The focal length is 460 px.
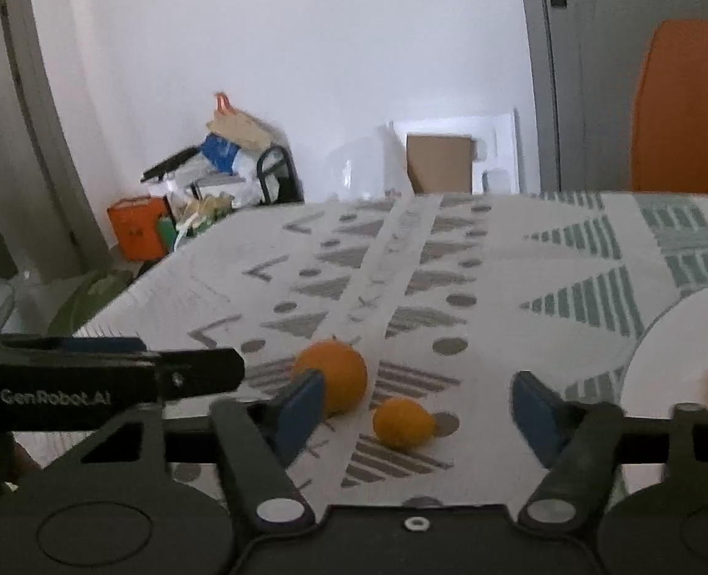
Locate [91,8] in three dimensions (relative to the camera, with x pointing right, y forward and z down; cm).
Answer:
(-142.9, 179.2, -139.5)

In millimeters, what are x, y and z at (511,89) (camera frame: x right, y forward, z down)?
(507, 1361, -654)

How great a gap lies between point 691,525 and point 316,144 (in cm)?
183.6

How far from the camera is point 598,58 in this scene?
1.17 m

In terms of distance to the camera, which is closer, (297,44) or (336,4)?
(336,4)

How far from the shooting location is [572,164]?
1.40 meters

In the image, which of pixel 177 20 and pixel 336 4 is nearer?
pixel 336 4

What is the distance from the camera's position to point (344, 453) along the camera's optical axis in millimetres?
208

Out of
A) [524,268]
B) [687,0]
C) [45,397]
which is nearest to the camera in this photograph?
[45,397]

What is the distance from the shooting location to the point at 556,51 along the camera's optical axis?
48.03 inches

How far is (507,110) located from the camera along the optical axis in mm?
1403

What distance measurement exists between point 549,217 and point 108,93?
8.029 ft

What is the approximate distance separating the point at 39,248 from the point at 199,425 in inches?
116.20

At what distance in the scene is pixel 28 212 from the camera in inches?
87.43

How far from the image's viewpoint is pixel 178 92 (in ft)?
6.16

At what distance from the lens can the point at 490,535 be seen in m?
0.05

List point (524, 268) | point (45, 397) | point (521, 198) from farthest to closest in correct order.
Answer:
point (521, 198), point (524, 268), point (45, 397)

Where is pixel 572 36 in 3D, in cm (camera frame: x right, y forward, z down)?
(66.3, 117.0, -79.0)

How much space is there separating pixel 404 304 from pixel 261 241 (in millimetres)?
199

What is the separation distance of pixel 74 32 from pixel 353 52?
170.9 cm

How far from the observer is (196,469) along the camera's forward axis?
203 millimetres

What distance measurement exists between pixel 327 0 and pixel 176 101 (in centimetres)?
88.7

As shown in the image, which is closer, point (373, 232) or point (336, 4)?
point (373, 232)
